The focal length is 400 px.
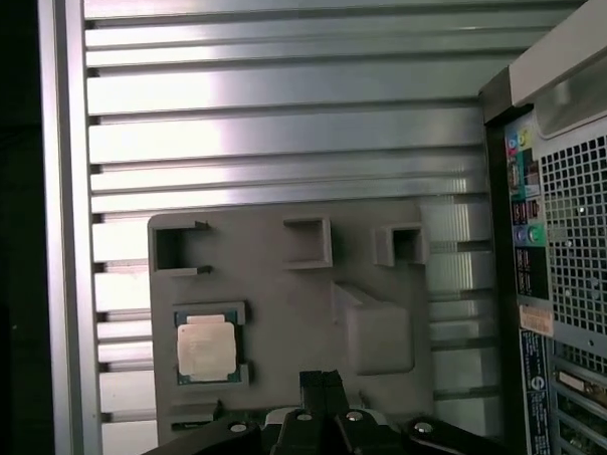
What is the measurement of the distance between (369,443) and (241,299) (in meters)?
0.225

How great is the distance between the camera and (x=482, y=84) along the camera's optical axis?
33.3 cm

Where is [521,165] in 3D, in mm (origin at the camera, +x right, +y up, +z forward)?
(160, 46, 295)

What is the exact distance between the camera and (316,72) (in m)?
0.329

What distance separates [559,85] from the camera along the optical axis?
25.2 cm

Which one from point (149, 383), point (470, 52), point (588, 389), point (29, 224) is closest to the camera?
point (588, 389)

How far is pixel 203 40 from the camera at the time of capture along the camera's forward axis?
1.074 ft

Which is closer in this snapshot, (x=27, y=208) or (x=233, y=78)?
(x=233, y=78)

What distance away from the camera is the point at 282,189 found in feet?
1.063

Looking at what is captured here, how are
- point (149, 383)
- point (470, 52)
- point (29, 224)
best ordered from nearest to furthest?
point (149, 383), point (470, 52), point (29, 224)

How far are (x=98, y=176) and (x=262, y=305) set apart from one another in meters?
0.169

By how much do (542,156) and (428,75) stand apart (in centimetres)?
11.5

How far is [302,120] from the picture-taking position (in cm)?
32.7

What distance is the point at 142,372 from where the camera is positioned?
313 millimetres

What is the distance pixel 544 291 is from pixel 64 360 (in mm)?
365

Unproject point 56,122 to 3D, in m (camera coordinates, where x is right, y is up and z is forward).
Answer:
(-0.200, 0.086, 0.318)

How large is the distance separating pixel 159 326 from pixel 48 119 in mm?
192

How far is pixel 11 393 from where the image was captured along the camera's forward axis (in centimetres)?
110.9

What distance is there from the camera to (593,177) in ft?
0.746

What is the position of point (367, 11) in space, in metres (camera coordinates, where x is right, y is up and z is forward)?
(0.053, 0.180, 0.333)

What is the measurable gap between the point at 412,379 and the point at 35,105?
1.284m

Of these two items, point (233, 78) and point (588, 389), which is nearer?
point (588, 389)
